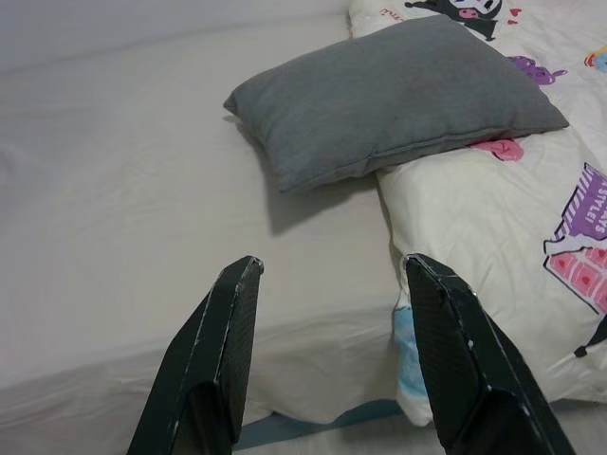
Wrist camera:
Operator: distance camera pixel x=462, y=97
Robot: I'd say 46 centimetres.
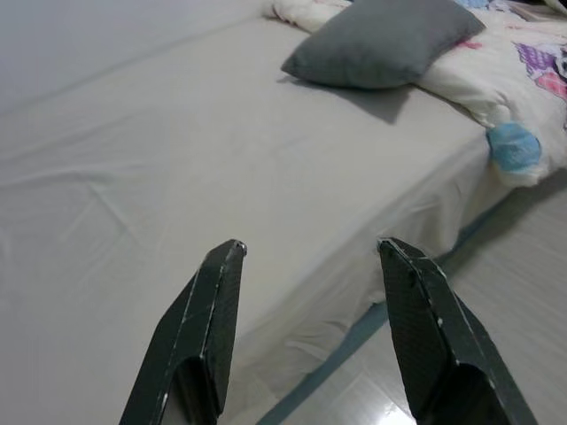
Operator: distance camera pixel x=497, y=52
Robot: I'd say 76 centimetres.
